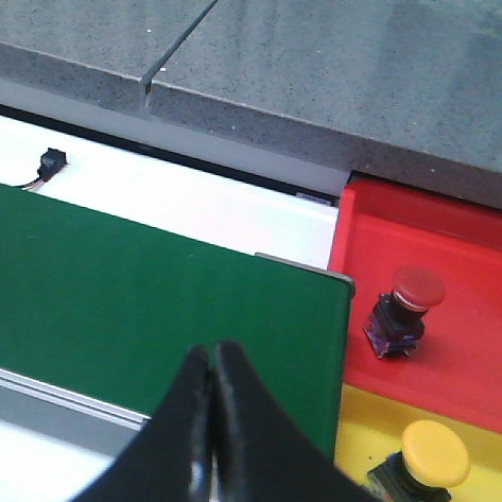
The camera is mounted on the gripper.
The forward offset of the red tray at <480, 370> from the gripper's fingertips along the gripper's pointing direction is 27.1 centimetres.
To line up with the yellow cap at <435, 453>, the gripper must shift right.
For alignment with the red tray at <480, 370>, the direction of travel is right.
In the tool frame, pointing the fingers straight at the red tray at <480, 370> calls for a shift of 21.7 centimetres to the right and 17.8 centimetres down.
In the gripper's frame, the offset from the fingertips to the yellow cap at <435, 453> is 12.4 centimetres to the right, 14.5 centimetres down and 14.0 centimetres forward.
